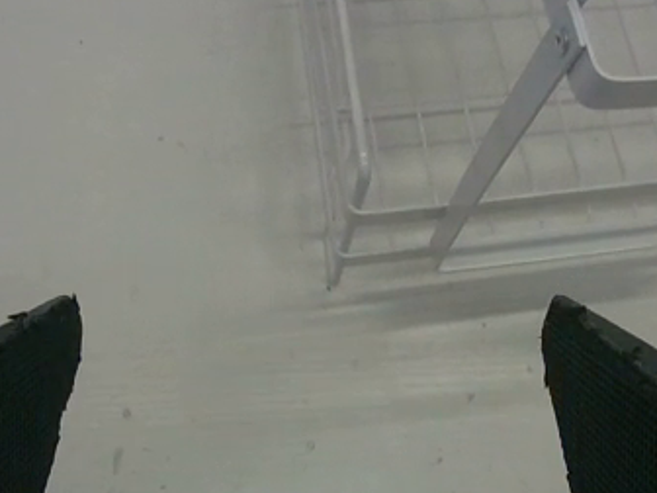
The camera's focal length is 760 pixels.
Q: I'd like to know the distance between pixel (147, 249) and pixel (517, 296). (Unit: centimetres) No need to be exact.
A: 20 cm.
Q: I'd like to know the distance between pixel (137, 190) and pixel (159, 417). (Unit: centimetres) No need to be exact.
A: 13 cm.
Q: I'd like to know the distance between pixel (478, 92) and pixel (526, 106). (Unit: centimetres) No need to be exact.
A: 25 cm.
Q: i need the depth for pixel (526, 106)
(Unit: centimetres) No need to be exact.
A: 22 cm.
Q: Camera-to-pixel (147, 249) range, in centimetres? No need to be exact.
A: 42 cm.
Q: depth from camera for pixel (159, 417)
(Unit: centimetres) No need to be exact.
A: 39 cm.
